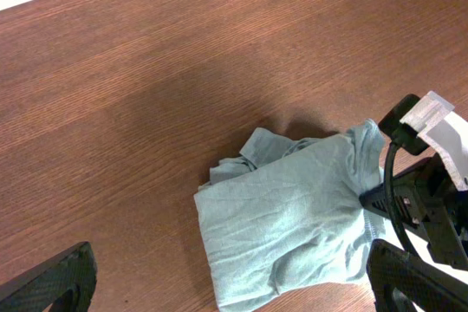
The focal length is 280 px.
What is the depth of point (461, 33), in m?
0.426
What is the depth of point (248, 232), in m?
0.285
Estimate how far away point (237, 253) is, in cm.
28.3
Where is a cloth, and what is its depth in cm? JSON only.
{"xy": [289, 230], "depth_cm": 29.1}
